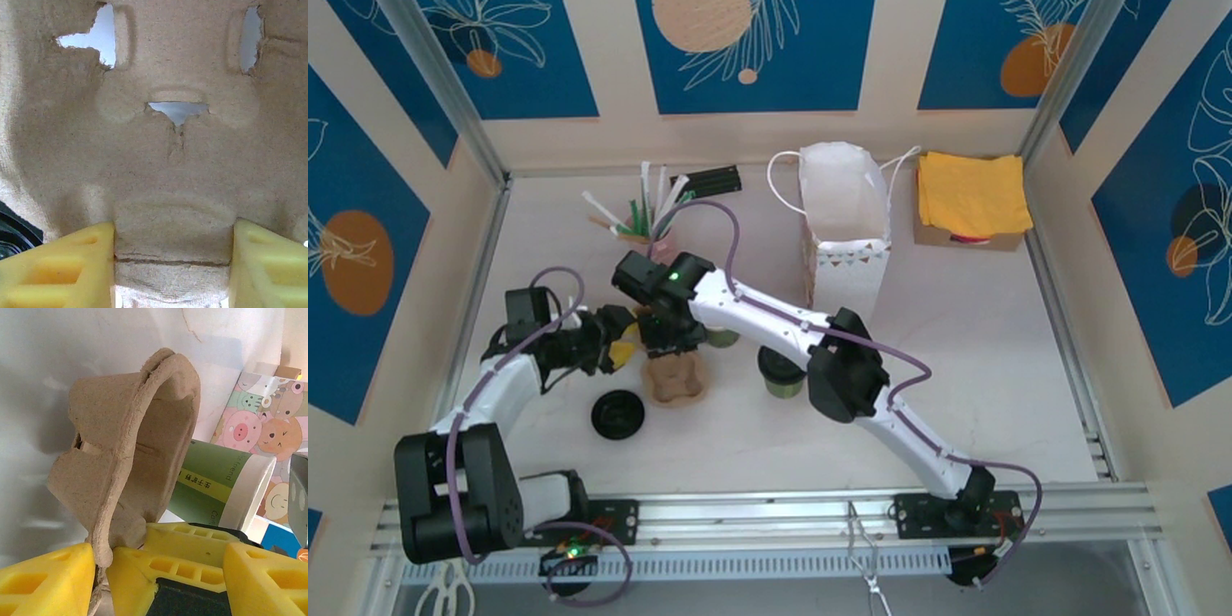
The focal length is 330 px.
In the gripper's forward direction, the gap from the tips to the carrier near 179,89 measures 3.5 centimetres.
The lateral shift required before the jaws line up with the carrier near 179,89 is 0.2 centimetres to the right.
